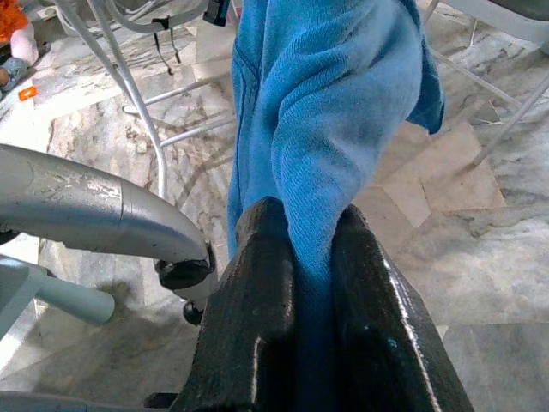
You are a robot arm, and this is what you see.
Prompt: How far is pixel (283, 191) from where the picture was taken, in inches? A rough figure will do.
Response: 3 inches

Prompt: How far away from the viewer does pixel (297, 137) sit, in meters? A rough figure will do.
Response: 0.08 meters

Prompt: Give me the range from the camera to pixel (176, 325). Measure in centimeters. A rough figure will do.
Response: 89 centimeters

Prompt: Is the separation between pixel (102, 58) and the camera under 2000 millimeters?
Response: yes

